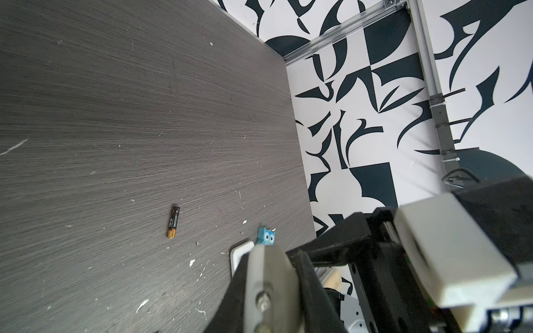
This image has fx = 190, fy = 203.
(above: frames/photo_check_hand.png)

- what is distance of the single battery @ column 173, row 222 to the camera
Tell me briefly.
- It's 11.2 in away.
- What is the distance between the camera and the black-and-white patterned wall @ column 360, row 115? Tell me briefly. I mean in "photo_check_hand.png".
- About 27.0 in.
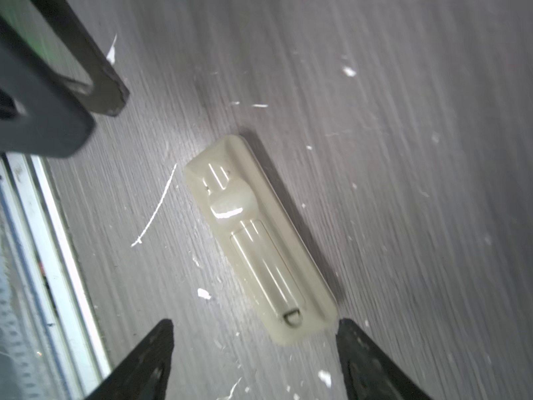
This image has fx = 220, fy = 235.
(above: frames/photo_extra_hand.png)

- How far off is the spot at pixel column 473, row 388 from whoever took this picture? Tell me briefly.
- I'd say 5.6 in.
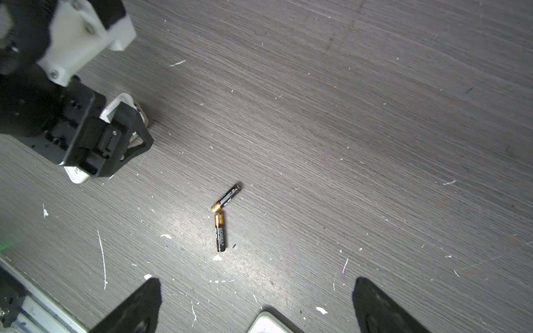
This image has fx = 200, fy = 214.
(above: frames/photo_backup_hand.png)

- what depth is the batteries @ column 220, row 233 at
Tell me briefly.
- I'd say 9.6 in.
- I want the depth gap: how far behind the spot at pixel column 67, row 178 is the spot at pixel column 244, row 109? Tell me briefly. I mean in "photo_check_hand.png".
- It's 11.2 in farther away.
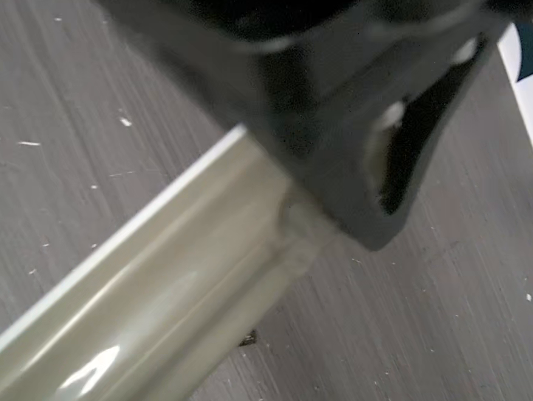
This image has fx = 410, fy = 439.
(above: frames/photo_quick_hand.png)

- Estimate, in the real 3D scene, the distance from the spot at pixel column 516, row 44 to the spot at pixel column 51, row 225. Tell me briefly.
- The distance is about 21.6 in.
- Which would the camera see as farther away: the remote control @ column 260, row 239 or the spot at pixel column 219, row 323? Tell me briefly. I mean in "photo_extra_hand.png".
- That would be the spot at pixel column 219, row 323.
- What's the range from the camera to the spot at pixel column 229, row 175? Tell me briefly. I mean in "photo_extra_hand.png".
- Somewhere near 5.5 in.
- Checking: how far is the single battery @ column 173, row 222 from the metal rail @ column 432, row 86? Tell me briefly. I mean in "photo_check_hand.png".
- About 29.4 in.
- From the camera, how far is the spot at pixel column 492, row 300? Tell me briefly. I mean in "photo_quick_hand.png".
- It's 16.4 in away.
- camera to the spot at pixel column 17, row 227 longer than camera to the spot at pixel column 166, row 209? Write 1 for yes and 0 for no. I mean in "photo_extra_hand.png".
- 1
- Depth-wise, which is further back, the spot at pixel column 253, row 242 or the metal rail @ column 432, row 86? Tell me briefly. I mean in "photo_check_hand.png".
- The metal rail @ column 432, row 86, it's more distant.
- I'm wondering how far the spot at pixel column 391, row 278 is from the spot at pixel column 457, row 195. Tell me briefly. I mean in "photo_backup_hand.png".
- They're about 4.2 in apart.
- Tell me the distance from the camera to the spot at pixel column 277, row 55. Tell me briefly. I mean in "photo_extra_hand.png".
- 5.8 in, roughly.
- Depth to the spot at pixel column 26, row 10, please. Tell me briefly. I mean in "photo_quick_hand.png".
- About 11.4 in from the camera.
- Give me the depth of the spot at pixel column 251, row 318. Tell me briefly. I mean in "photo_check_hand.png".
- Roughly 2.2 in.
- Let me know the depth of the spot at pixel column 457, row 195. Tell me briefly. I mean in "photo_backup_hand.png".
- 8.6 in from the camera.
